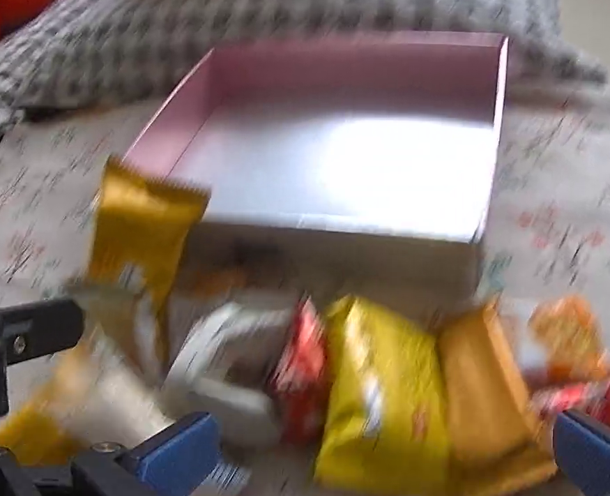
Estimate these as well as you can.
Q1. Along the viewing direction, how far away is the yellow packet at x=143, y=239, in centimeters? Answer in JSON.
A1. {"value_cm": 26.5}

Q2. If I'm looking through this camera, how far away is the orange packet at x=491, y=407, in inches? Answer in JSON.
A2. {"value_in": 7.7}

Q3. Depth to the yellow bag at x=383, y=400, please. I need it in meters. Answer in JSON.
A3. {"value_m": 0.192}

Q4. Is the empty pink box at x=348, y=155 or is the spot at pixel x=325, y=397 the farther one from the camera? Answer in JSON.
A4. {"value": "empty pink box at x=348, y=155"}

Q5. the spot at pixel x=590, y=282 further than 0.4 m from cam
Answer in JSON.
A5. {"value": false}

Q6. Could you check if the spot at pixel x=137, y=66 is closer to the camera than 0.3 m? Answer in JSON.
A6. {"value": false}

